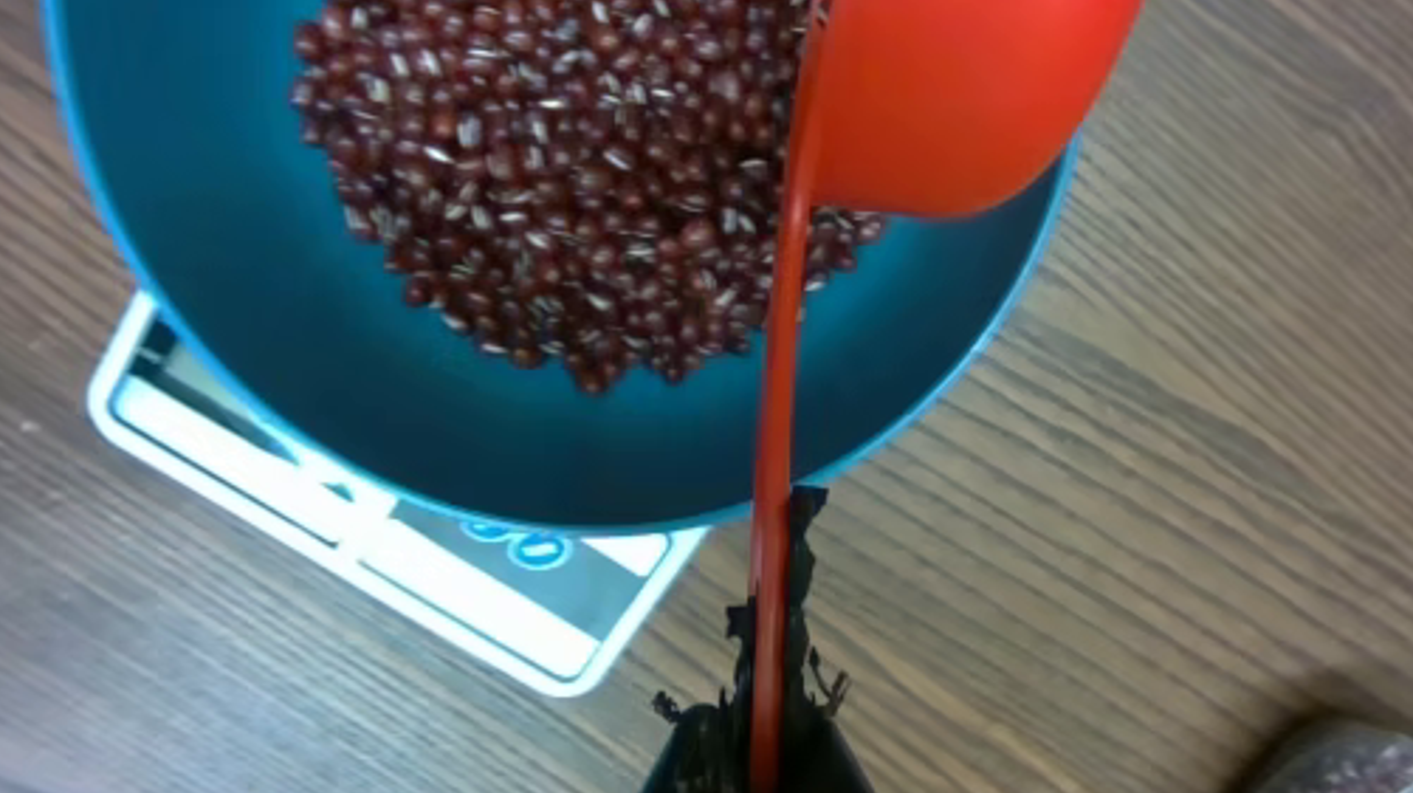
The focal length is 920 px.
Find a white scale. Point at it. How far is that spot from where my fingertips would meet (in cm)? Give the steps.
Where the fingertips would meet: pixel (780, 758), depth: about 9.5 cm
White scale: pixel (542, 599), depth: about 24.9 cm
Ahead = object depth - fingertip depth = 24.9 - 9.5 = 15.4 cm
Right of the fingertips: about -6.5 cm
Down from the fingertips: about 1.4 cm
Distance = sqrt(ahead^2 + right^2 + down^2) = sqrt(15.4^2 + (-6.5)^2 + 1.4^2) = 16.8 cm
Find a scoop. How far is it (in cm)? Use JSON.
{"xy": [974, 12], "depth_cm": 10.1}
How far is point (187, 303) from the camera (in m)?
0.152
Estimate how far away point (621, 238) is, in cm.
19.8
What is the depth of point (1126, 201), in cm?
26.3
